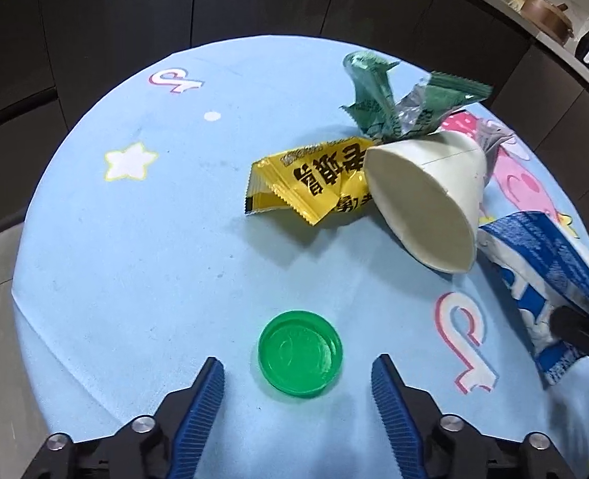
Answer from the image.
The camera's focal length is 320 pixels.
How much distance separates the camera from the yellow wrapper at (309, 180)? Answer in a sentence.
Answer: The distance between the lens and the yellow wrapper at (309, 180) is 16.0 cm.
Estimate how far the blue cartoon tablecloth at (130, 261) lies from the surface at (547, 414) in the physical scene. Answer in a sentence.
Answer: Between the surface at (547, 414) and the blue cartoon tablecloth at (130, 261), the distance is 27.3 cm.
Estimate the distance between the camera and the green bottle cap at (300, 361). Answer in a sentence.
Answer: The distance between the lens and the green bottle cap at (300, 361) is 12.6 cm.
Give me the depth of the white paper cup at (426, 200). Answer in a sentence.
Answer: The white paper cup at (426, 200) is at a depth of 15.4 cm.
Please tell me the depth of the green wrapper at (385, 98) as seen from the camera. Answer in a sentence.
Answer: The z-distance from the camera to the green wrapper at (385, 98) is 16.1 cm.
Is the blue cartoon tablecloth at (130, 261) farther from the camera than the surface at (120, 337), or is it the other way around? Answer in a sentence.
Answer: Seen from the camera, of the blue cartoon tablecloth at (130, 261) and the surface at (120, 337) the further one is the blue cartoon tablecloth at (130, 261).
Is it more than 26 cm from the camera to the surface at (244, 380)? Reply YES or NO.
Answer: NO.
